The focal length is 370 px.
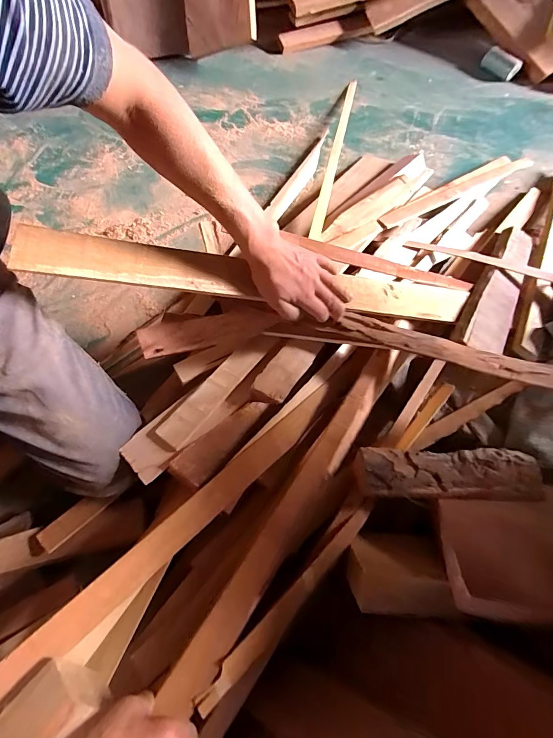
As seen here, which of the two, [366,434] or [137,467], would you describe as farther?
[366,434]

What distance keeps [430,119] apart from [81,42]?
1.162 meters

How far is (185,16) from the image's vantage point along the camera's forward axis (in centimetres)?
102.0

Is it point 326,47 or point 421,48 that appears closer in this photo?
point 326,47

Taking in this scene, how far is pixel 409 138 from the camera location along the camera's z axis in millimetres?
1042

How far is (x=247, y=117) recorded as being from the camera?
40.09 inches

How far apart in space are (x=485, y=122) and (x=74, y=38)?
1257 millimetres

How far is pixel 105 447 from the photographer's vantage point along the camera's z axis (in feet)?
1.613

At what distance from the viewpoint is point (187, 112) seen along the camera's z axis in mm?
352

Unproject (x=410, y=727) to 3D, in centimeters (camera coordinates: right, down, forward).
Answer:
(12.7, 35.2, 41.0)

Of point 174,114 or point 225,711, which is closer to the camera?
point 174,114

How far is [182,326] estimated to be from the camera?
55.5cm

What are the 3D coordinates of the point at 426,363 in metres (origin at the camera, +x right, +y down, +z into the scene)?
(0.277, -0.016, 0.737)

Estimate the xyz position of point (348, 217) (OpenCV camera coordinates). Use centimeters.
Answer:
(14.4, -32.5, 77.4)

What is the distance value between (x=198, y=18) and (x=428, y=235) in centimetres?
97.8

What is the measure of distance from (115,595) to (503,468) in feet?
1.863

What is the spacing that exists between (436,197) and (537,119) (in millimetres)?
568

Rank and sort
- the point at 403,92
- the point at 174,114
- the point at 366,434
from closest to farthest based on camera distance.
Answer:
the point at 174,114 → the point at 366,434 → the point at 403,92

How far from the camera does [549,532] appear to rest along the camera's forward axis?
0.595 meters

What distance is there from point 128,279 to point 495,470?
23.76 inches

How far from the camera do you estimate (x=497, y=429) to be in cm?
66.9

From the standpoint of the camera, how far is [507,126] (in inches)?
42.67

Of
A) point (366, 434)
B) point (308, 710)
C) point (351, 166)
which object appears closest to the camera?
point (308, 710)
